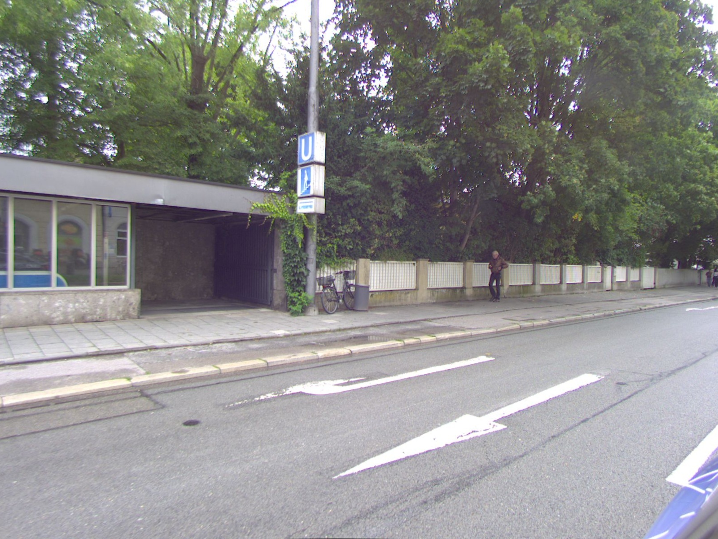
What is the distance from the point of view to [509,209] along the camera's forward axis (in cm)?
2187

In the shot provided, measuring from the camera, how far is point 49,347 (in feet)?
21.9

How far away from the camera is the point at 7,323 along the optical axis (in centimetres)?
793

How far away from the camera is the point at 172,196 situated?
9.37 metres

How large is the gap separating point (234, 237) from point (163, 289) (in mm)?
2736

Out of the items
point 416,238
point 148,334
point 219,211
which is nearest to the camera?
point 148,334

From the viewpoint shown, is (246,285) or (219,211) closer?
(219,211)

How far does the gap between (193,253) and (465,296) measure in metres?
9.91

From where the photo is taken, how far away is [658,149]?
16934mm

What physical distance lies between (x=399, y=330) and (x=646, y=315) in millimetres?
10099

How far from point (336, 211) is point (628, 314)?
1094cm

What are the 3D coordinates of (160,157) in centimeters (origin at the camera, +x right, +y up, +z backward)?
(-564, 305, -1242)

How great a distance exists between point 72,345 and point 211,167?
7702 mm

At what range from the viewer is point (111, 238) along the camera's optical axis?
12.6 m

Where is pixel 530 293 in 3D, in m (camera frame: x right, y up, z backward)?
(7.71, -1.06, -20.39)

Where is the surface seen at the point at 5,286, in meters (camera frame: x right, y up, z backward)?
(-6.69, -0.30, -8.17)

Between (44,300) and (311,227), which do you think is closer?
(44,300)

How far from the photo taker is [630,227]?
82.3 feet

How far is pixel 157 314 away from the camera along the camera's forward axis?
395 inches

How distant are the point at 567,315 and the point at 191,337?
1122 cm

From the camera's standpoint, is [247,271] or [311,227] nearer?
[311,227]

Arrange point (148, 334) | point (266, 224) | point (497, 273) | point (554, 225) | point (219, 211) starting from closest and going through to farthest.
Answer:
point (148, 334) < point (219, 211) < point (266, 224) < point (497, 273) < point (554, 225)

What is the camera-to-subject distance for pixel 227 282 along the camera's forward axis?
13.9 metres
